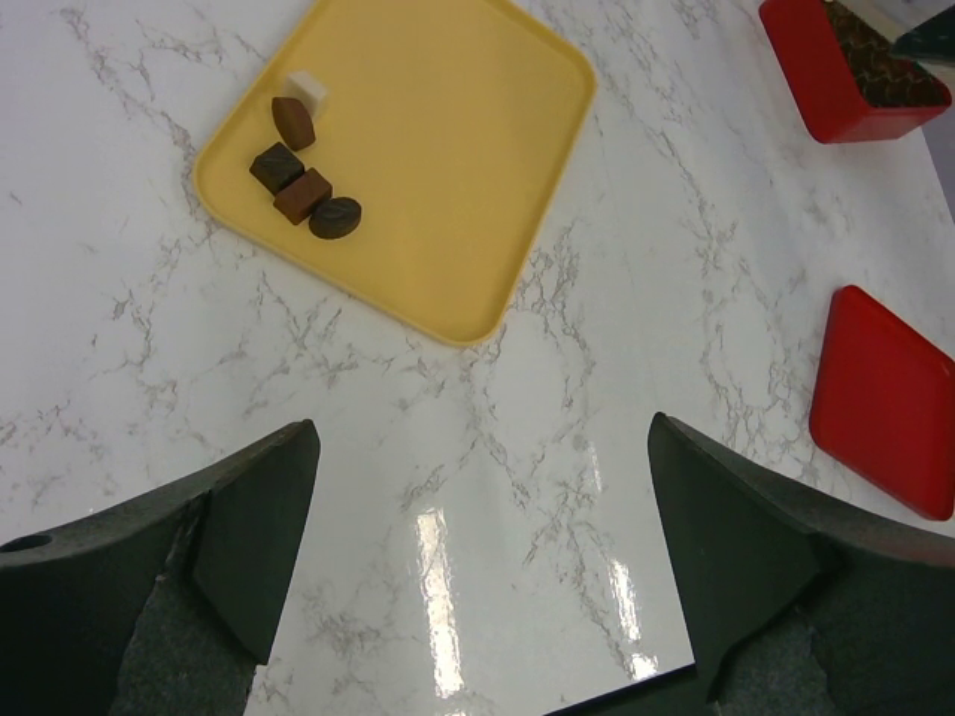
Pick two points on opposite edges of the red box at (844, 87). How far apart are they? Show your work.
Actual size ≈ 19.8 cm
Edges: (769, 36), (908, 131)
Size in pixels = √((908 − 769)² + (131 − 36)²) = 168 px
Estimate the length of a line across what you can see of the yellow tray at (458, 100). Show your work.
Actual size ≈ 22.3 cm
Edges: (269, 63), (545, 207)
Size in pixels = √((545 − 269)² + (207 − 63)²) = 311 px
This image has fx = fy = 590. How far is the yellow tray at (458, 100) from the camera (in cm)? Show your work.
Distance = focal length × actual size ÷ size in pixels = 590 × 22.3 ÷ 311 = 42.3 cm
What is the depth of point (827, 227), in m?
0.610
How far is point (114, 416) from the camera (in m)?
0.317
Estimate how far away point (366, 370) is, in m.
0.379
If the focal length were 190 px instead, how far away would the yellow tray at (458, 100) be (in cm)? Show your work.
Distance = focal length × actual size ÷ size in pixels = 190 × 22.3 ÷ 311 = 13.6 cm
